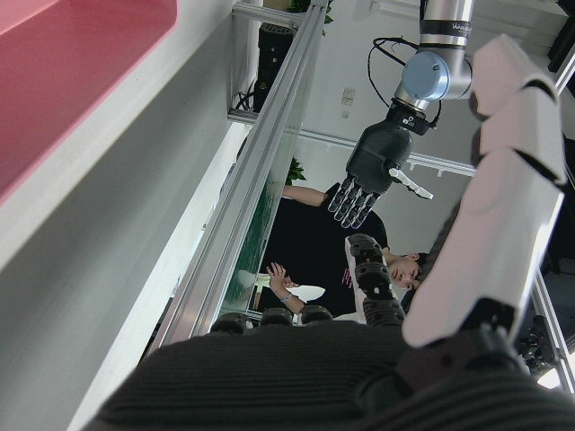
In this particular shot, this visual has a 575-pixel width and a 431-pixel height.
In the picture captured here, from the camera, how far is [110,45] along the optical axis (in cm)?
32.7

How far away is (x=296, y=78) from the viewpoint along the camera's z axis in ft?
2.42

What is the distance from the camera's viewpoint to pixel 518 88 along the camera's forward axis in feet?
0.30

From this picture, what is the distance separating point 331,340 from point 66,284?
51.0 centimetres

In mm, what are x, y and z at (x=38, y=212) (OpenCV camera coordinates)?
(-259, -6, 430)

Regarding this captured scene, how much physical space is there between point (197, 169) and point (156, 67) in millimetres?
385

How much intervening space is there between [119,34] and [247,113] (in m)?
0.84

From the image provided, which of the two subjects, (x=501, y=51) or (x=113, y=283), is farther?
(x=113, y=283)

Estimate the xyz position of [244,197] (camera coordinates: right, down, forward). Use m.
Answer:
(-0.054, -0.025, 0.512)

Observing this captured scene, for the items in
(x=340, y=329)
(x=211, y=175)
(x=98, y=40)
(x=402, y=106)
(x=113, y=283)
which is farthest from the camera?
(x=211, y=175)

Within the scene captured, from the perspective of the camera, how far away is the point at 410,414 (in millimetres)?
70

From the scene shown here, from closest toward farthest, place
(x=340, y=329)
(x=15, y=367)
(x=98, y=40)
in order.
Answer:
(x=340, y=329) → (x=98, y=40) → (x=15, y=367)

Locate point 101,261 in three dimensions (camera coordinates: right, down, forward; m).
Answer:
(-0.267, 0.062, 0.593)

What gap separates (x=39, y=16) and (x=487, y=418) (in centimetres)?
41.2

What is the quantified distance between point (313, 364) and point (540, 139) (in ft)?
0.22

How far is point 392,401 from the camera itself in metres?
0.08

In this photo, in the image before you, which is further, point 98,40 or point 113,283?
point 113,283

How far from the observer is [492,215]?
0.271 ft

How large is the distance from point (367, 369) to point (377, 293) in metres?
0.12

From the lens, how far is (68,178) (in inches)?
18.44

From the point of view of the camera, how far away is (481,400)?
0.07 metres

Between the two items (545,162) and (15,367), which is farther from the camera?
(15,367)

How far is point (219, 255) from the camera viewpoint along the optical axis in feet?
1.45
